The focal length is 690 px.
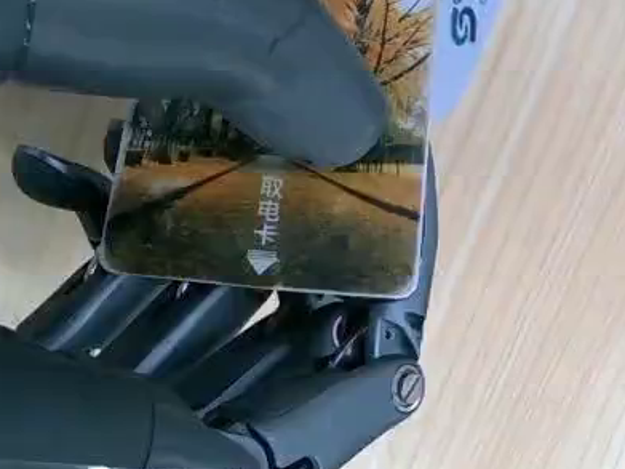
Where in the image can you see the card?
[347, 224]

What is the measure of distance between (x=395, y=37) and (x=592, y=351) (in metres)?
0.175

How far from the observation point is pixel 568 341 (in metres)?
0.251

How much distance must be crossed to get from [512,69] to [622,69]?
0.143ft

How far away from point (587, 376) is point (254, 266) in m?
0.183

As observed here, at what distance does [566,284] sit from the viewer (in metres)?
0.242

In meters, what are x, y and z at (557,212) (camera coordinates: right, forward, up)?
(0.084, 0.231, 0.008)

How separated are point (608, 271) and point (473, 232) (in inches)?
2.49

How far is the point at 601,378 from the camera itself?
262 millimetres

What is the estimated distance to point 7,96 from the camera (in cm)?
18.7

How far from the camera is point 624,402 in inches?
10.66

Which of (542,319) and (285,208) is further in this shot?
(542,319)

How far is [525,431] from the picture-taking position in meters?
0.257

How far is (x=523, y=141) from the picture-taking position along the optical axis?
218 mm

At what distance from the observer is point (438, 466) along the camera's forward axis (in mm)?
248

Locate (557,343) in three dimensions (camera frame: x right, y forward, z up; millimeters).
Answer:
(91, 249, -40)

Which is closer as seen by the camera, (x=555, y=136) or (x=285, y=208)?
(x=285, y=208)
